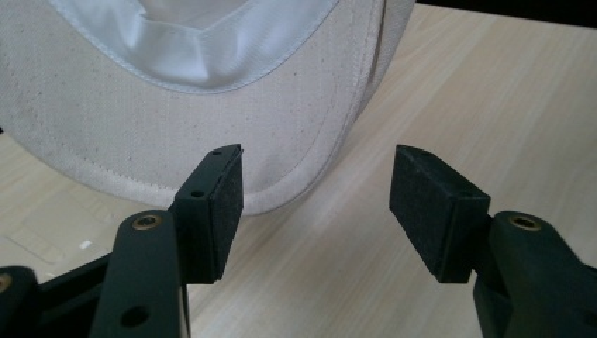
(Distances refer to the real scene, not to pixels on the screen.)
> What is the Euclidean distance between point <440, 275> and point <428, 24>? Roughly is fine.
36 centimetres
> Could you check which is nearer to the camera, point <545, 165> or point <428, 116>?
point <545, 165>
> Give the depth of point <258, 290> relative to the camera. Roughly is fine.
20 centimetres
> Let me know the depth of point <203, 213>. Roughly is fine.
8 centimetres
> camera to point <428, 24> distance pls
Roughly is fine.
36 centimetres
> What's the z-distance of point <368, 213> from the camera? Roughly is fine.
22 centimetres
